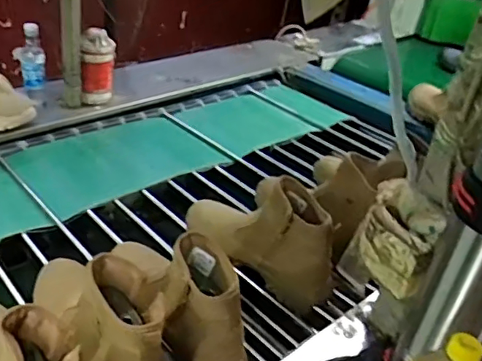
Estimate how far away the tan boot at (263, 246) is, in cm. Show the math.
Edges: (199, 200), (326, 298)
Actual span ≈ 28.1 cm
Apparent span = √((326 − 199)² + (298 − 200)²) = 160 px
Focal length ≈ 530 px
Distance = focal length × actual span / apparent span = 530 × 28.1 / 160 = 93.1 cm
